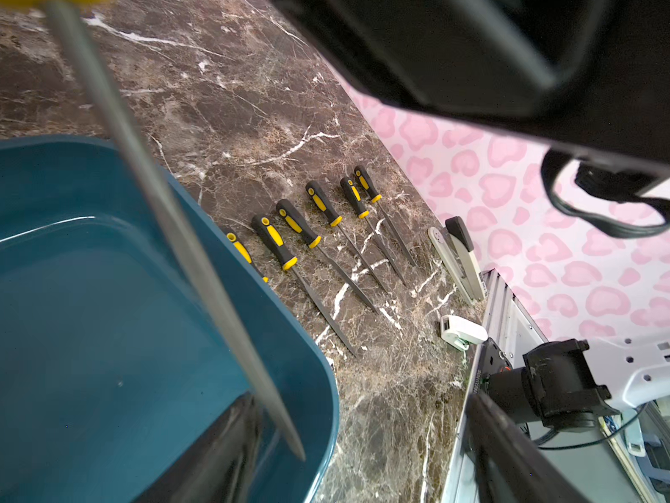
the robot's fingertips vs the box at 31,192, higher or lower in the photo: lower
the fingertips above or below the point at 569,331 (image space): below
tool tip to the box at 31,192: 21.3 centimeters
